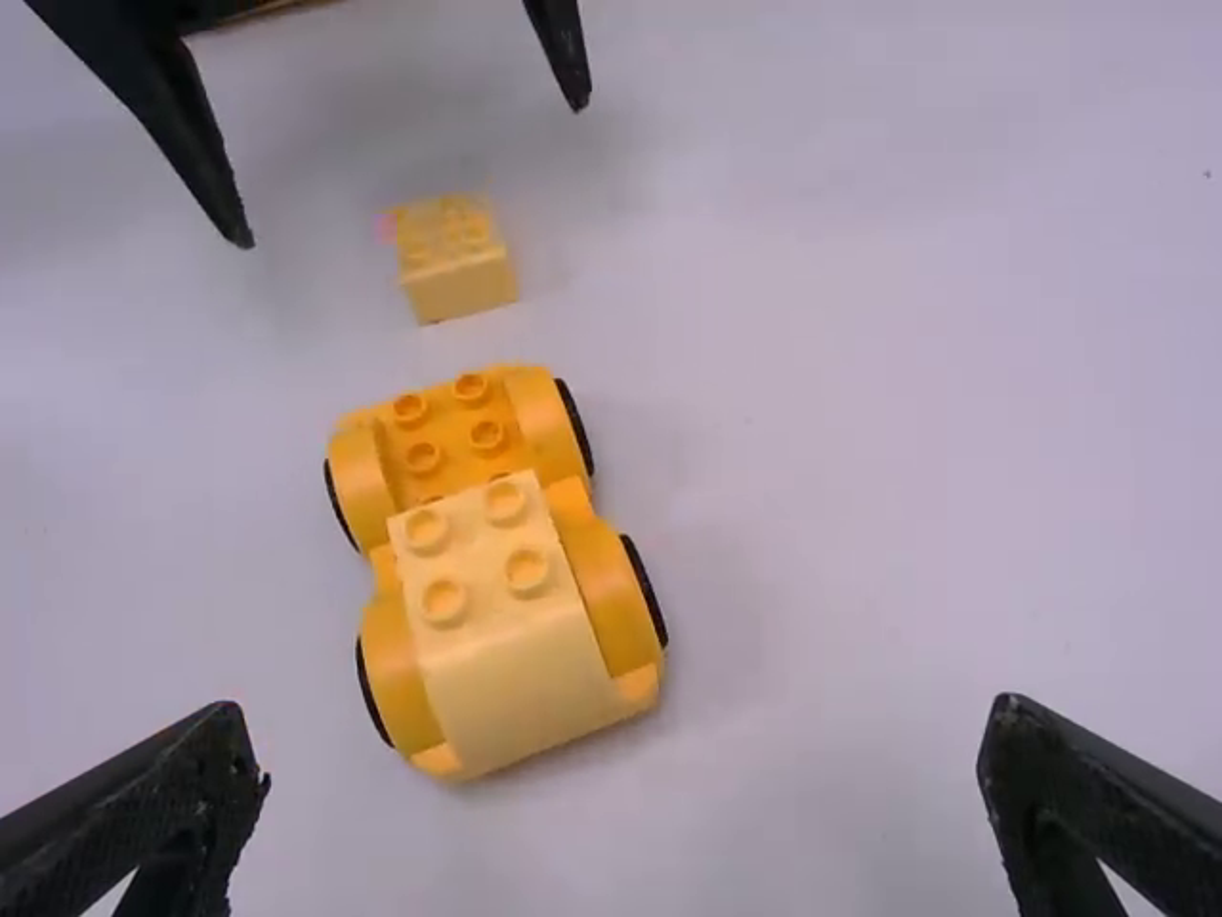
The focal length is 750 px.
**Question:** If y increases upward from the bottom of the image, is the y of the pale yellow studded block at (455,272) minus the y of the light yellow block at (516,679) negative or positive?
**Answer:** positive

**Question:** If the image is covered over from the top downward, is the pale yellow studded block at (455,272) hidden before the light yellow block at (516,679)?
**Answer:** yes

**Question:** If the camera moved only as far as the pale yellow studded block at (455,272) is away, would it still fall short of the light yellow block at (516,679)?
**Answer:** no

